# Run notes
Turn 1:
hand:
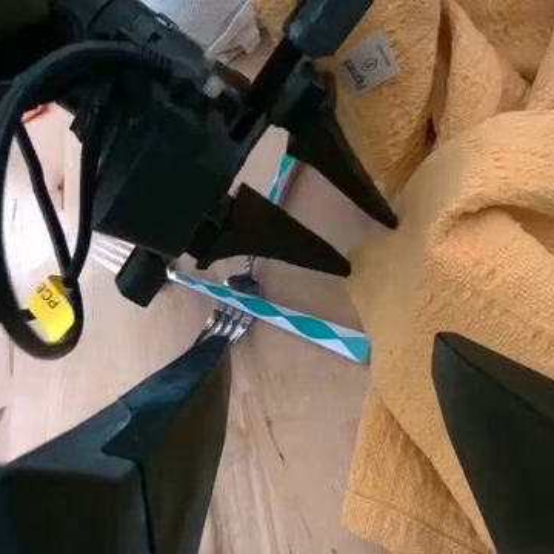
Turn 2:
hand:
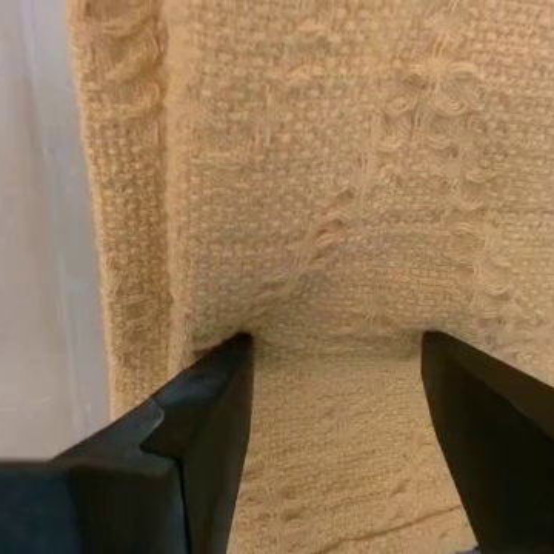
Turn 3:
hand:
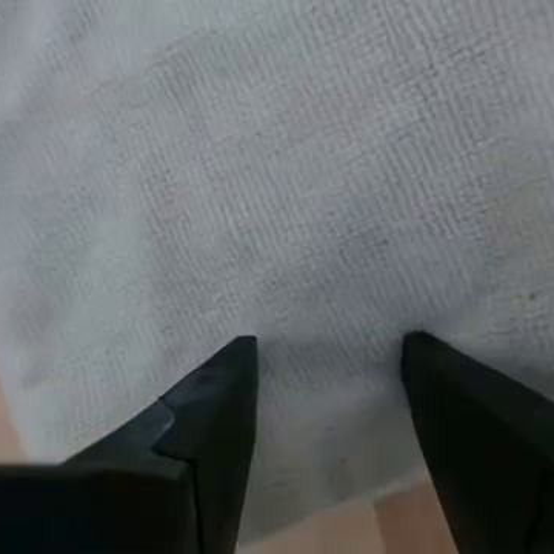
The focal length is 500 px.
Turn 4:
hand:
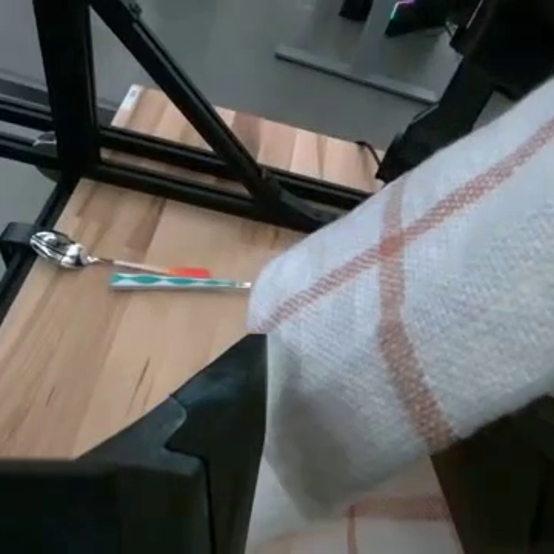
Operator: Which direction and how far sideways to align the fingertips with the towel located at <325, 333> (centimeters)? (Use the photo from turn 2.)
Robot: 0.2 cm left.
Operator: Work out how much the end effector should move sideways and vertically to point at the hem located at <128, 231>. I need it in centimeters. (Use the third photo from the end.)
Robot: 4.0 cm left, then 3.0 cm up.
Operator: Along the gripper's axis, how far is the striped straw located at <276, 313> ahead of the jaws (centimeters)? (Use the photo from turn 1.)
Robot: 16.5 cm.
